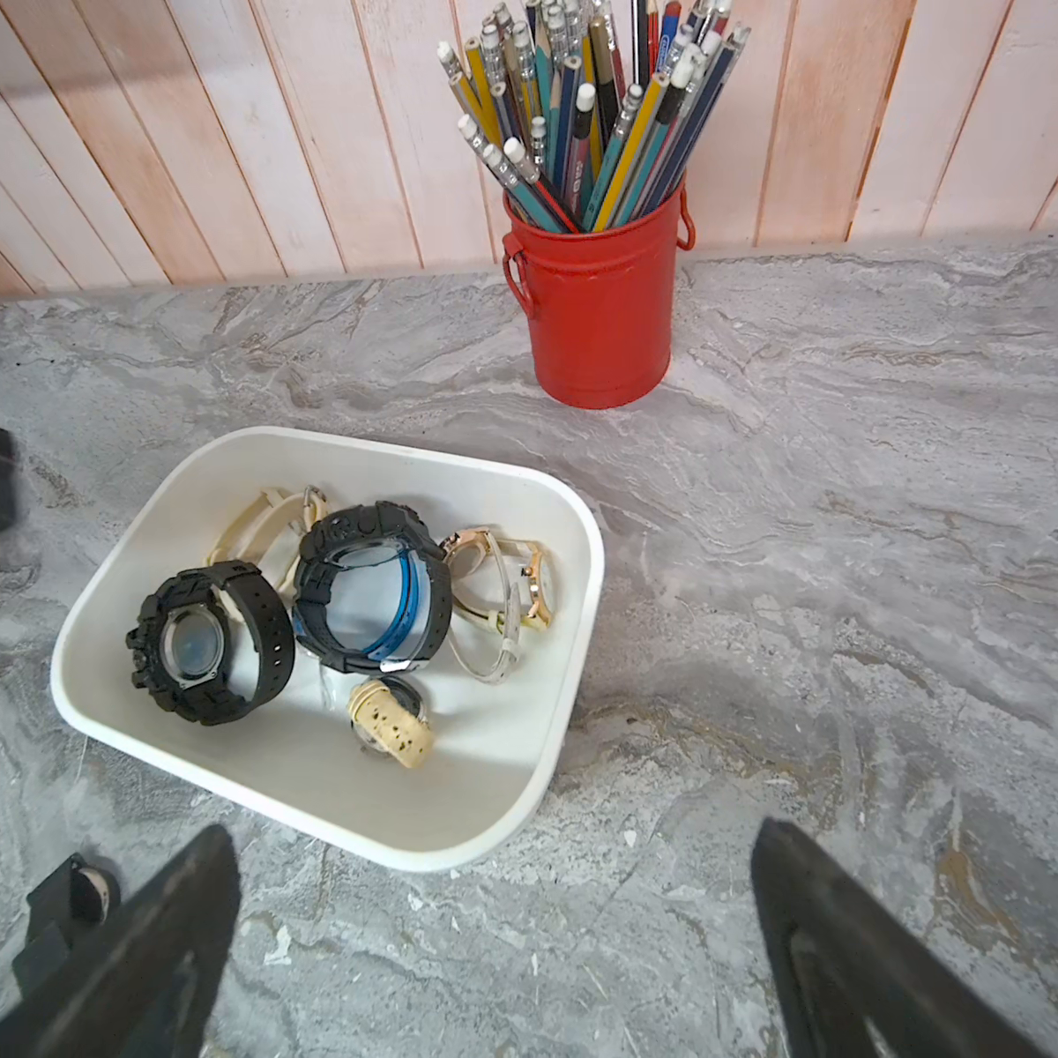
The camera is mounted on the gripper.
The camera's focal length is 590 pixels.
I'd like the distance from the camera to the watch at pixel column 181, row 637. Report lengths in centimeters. approx. 29.7 centimeters
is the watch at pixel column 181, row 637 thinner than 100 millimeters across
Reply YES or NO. YES
